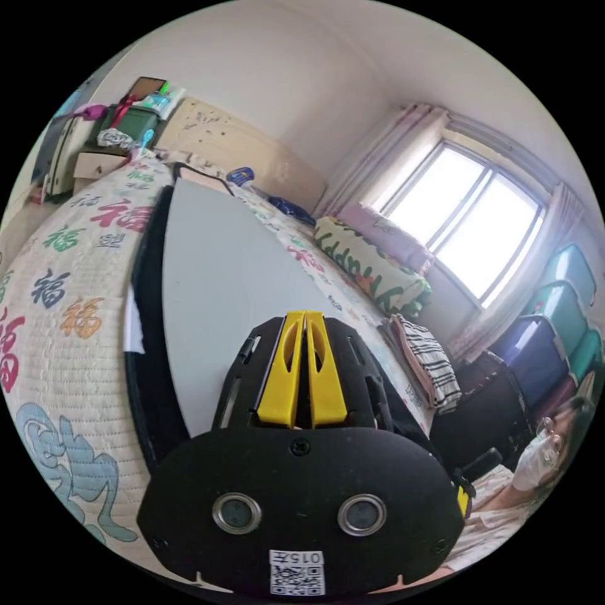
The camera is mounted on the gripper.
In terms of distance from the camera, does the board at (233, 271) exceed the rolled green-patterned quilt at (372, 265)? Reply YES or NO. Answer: NO
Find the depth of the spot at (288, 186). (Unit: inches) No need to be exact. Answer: 109in
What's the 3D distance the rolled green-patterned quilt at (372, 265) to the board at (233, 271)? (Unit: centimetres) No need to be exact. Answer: 135cm
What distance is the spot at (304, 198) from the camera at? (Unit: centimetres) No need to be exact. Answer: 307cm
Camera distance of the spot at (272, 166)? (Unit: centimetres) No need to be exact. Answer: 238cm
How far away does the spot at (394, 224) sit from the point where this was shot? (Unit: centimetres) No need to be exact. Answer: 165cm
